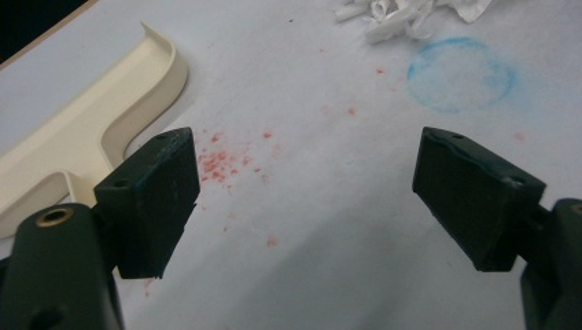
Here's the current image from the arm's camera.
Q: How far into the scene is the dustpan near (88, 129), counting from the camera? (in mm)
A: Roughly 213 mm.
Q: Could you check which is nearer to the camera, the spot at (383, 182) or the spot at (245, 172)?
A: The spot at (383, 182).
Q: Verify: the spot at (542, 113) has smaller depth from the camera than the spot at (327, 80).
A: Yes.
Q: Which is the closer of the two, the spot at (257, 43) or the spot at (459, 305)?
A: The spot at (459, 305).
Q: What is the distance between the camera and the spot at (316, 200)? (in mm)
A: Roughly 131 mm.
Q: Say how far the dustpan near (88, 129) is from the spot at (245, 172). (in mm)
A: Roughly 140 mm.
